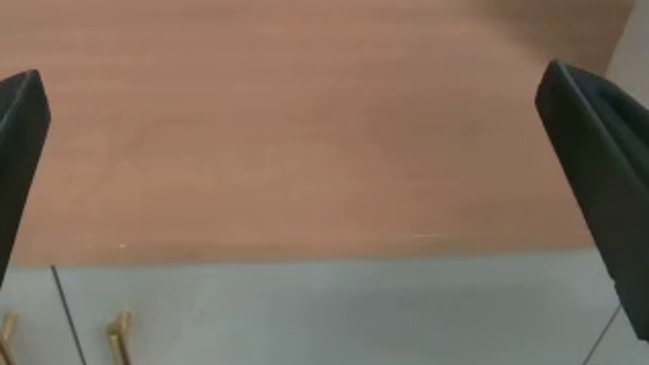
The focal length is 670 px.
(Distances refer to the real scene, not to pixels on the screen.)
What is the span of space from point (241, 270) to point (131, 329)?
0.313 feet

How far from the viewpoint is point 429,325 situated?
18.30 inches

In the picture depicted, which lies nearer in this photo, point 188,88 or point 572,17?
point 188,88

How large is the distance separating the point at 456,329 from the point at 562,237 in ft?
0.349

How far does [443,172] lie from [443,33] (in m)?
0.164

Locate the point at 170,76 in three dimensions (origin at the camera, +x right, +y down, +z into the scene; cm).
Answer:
(-11.8, -8.1, 48.9)

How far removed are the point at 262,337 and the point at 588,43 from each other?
354 millimetres

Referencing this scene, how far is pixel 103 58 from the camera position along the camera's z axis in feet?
1.630

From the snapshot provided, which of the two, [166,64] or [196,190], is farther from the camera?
[166,64]

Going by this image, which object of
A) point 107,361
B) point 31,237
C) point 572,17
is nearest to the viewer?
point 31,237

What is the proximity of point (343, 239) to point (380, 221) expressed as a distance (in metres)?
0.027

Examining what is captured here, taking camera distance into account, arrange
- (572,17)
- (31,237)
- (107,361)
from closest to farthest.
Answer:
1. (31,237)
2. (107,361)
3. (572,17)

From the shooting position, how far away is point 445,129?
46.9 centimetres

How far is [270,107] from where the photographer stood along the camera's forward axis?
471 millimetres

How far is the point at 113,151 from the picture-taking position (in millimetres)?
428

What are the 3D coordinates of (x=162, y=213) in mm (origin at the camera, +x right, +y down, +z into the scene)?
(-99, 19, 396)

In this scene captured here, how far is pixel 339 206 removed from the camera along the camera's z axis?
412mm

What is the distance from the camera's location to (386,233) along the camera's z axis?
40.1 cm

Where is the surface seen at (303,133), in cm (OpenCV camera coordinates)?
(-1.6, -3.4, 45.5)

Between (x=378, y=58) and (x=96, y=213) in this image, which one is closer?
(x=96, y=213)

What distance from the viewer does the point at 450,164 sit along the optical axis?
44.6 centimetres

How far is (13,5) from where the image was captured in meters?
0.543

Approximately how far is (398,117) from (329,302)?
14.1cm
